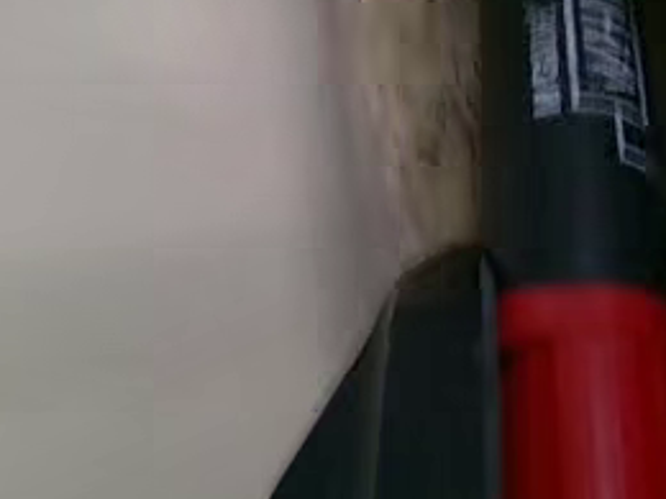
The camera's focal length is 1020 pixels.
Can you tell me whether pixel [564, 264] or pixel [180, 118] is closer to the camera?
Answer: pixel [564, 264]
Let me know the depth of pixel [623, 280]. Use metres.
Answer: 0.080 meters
Tell me the distance between the camera and pixel [431, 451]. Use metres.
Answer: 0.066 meters
How far does pixel [659, 139] lie from the point of view of this shot? Use metres.
Answer: 0.095 meters
Estimate how far from the lens pixel [139, 293] is. Use metres.
Answer: 0.114 meters
What is the true 3D distance from pixel [180, 118] to pixel [572, 70]? Use metres.
Answer: 0.053 meters
